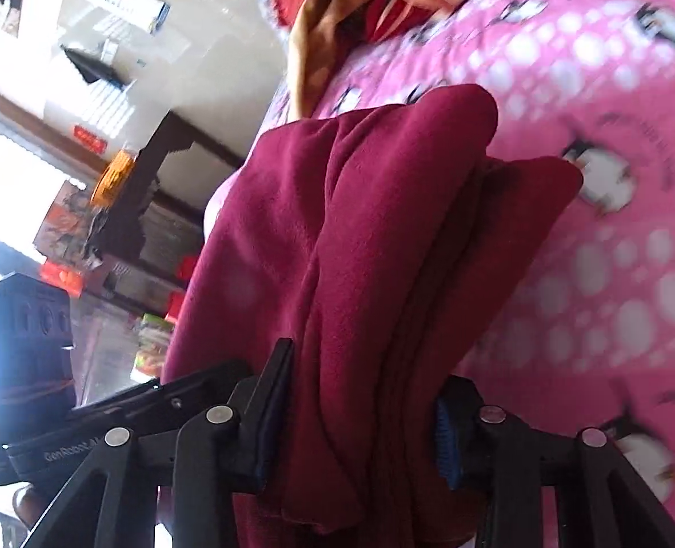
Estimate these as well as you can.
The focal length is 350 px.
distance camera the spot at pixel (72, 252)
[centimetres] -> Roughly 157.3 centimetres.
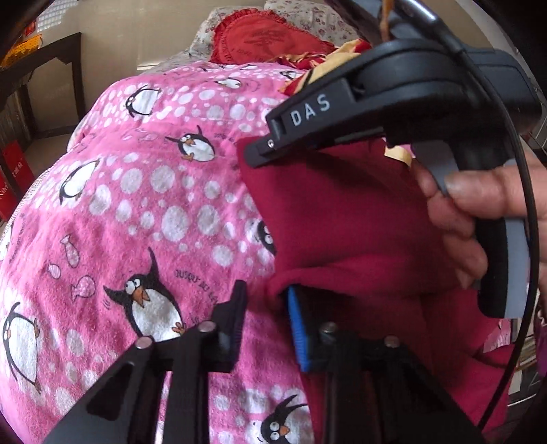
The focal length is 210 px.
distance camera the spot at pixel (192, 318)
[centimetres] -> Roughly 10.8 centimetres.
